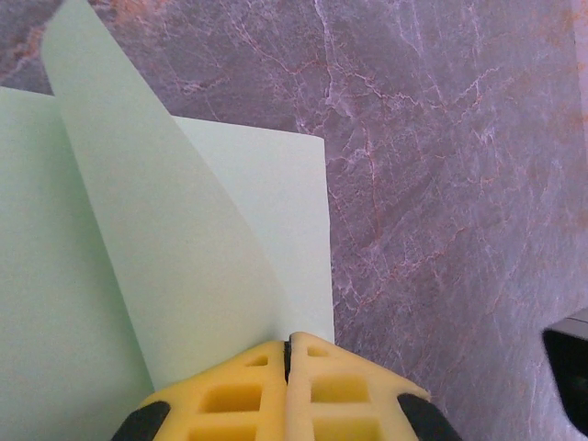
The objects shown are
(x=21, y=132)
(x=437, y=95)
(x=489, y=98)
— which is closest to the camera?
(x=21, y=132)

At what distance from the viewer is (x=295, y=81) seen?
0.359ft

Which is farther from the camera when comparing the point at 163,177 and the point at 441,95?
the point at 441,95

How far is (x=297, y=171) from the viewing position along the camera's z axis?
106mm

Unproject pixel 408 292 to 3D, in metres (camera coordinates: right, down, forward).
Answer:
(0.048, 0.029, 0.146)

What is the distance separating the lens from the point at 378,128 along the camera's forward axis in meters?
0.139

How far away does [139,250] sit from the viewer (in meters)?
0.070

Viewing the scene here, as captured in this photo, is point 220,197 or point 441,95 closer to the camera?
point 220,197

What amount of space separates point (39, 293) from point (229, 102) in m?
0.060

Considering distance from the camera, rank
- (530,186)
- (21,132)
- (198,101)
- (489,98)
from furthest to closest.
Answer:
(530,186), (489,98), (198,101), (21,132)

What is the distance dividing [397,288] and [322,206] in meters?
0.052

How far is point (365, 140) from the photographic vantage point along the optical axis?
13.2 cm

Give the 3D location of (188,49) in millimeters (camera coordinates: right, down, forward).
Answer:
(-24, -41, 86)

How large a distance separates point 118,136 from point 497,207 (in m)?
0.223

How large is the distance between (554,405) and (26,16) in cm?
38.3

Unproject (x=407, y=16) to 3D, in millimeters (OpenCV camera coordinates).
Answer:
(52, -91, 159)

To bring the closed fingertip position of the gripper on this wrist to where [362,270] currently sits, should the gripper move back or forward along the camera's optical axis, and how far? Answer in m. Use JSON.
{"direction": "forward", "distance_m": 0.033}

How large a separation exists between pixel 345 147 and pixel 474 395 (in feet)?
0.490

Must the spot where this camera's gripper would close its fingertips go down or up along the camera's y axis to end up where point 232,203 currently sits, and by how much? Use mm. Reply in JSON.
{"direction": "up", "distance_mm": 39}

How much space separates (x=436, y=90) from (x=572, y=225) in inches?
12.13

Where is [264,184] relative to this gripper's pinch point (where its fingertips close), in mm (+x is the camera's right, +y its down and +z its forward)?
(-8, -45, 3)

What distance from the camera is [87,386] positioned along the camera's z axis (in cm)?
6.6

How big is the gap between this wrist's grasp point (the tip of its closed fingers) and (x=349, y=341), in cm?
3.2

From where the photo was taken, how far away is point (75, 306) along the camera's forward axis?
6.6cm

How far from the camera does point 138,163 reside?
70mm

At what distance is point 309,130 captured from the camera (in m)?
0.112
